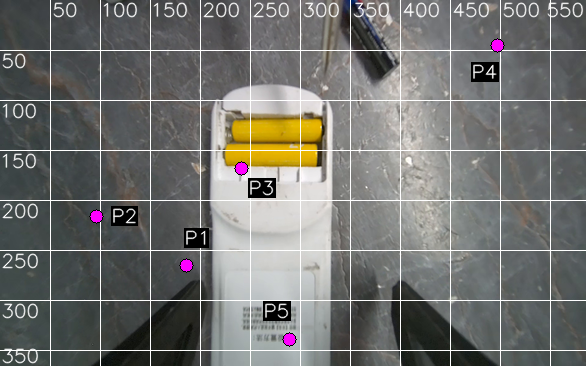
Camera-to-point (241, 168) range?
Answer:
Around 9.3cm.
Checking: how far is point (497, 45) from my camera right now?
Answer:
Around 10.9cm.
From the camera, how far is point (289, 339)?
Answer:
Around 9.1cm.
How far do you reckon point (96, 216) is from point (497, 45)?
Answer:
Around 23.1cm.
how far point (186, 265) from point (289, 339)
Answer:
Around 6.3cm.
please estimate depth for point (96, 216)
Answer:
Around 11.0cm.
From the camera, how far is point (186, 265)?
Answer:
Around 10.9cm.
